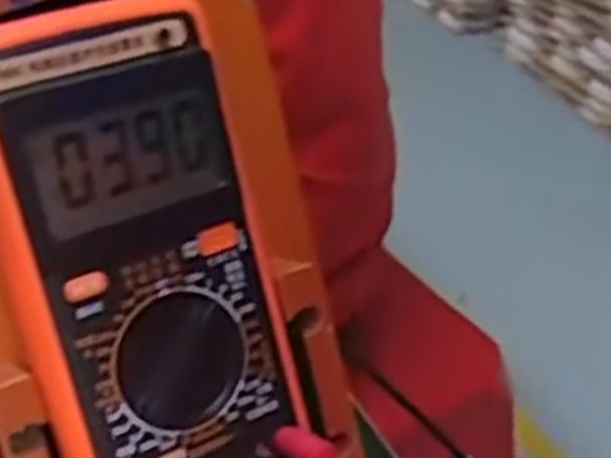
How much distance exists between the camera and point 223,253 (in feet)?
1.087

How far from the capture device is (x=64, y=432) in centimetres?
31.5

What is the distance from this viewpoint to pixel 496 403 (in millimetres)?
888

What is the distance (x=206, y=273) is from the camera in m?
0.330

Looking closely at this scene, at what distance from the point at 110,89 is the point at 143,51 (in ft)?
0.055

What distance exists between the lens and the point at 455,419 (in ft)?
2.866

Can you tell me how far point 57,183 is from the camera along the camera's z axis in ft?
0.989

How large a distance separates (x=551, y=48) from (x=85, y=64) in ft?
6.827

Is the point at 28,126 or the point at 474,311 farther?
the point at 474,311

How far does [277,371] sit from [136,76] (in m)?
0.112

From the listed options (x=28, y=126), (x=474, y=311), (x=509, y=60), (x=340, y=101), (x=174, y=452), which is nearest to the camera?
(x=28, y=126)

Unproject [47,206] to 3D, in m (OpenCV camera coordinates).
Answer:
(-0.078, -0.007, 0.300)

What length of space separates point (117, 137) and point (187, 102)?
0.026 meters

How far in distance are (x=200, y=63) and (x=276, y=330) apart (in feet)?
0.313

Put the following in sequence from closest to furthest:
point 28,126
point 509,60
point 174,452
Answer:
point 28,126 → point 174,452 → point 509,60

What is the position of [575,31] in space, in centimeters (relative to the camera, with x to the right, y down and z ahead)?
(59.4, -43.5, 219.4)

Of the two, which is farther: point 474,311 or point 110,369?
point 474,311

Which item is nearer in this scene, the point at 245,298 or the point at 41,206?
the point at 41,206

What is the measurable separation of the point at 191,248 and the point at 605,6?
1.947 m

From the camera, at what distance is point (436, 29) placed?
250.9 cm

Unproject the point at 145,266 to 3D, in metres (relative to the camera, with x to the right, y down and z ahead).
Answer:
(-0.051, 0.012, 0.317)

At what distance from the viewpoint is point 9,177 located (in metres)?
0.295

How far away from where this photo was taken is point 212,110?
32.6cm
